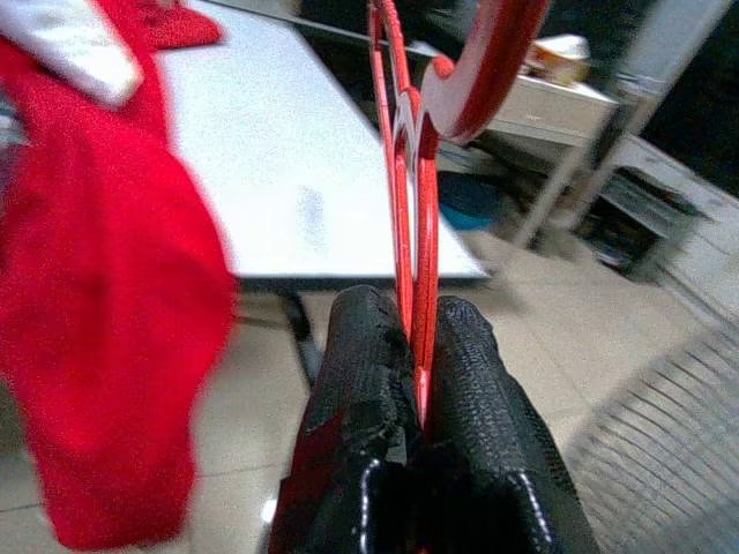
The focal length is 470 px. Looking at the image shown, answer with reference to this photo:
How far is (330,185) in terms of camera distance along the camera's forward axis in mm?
411

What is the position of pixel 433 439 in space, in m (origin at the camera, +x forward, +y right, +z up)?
(0.061, 0.009, -0.022)

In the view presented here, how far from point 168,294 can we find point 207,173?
0.528 ft

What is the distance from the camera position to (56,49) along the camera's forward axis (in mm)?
293

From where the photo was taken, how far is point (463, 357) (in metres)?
0.067

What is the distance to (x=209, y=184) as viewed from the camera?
357 mm

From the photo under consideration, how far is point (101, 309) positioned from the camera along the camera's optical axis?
8.36 inches

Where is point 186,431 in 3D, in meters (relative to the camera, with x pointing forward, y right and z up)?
(0.233, -0.089, -0.081)

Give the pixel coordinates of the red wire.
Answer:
(398, 173)

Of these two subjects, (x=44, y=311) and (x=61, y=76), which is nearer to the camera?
(x=44, y=311)

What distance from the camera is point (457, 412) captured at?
0.061 metres

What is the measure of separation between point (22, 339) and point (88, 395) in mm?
36

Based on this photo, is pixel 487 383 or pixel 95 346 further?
pixel 95 346

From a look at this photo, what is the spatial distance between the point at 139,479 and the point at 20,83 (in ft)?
0.761

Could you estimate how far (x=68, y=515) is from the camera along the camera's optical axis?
0.766 feet

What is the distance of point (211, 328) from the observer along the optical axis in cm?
25.3

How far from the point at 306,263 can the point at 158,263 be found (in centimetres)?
10.4

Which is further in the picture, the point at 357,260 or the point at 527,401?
the point at 357,260
